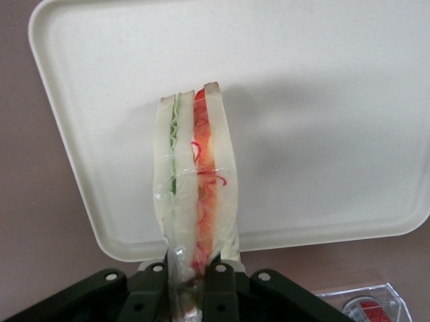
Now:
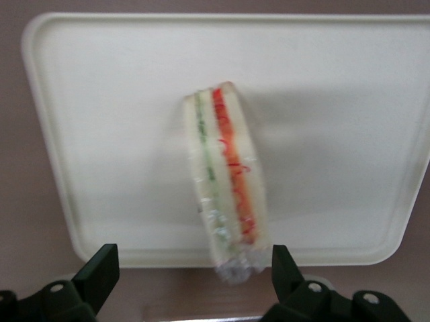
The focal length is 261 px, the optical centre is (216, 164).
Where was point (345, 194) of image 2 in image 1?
[371, 163]
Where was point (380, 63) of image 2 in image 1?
[403, 17]
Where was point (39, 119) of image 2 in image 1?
[49, 112]
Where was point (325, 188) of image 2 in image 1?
[350, 158]
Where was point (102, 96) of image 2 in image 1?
[112, 82]
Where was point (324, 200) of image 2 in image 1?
[349, 171]
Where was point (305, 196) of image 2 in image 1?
[330, 169]
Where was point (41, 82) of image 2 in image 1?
[48, 73]
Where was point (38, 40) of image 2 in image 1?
[41, 27]
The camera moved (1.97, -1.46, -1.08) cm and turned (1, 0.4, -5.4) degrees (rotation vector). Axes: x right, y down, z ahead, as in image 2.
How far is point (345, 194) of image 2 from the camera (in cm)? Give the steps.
Match in image 1: (371, 163)
Lens distortion: small
Without the rotation = (371, 163) rotated by (-1, -0.4, 5.4) degrees = (368, 182)
Shift in x = 368 - 345 = 23 px
Pixels from centre = 368 - 216 = 152 px
Depth = (focal length × move right - pixels from centre × move ahead) / shift = (261 × 1.97 - 152 × (-1.08)) / 23 = (514.17 - (-164.16)) / 23 = 678.33 / 23 = 29.5 cm
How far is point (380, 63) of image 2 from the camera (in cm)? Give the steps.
Match in image 1: (403, 17)
Lens distortion: small
Without the rotation = (403, 17) rotated by (-1, -0.4, 5.4) degrees = (411, 41)
Shift in x = 411 - 380 = 31 px
Pixels from centre = 411 - 216 = 195 px
Depth = (focal length × move right - pixels from centre × move ahead) / shift = (261 × 1.97 - 195 × (-1.08)) / 31 = (514.17 - (-210.6)) / 31 = 724.77 / 31 = 23.4 cm
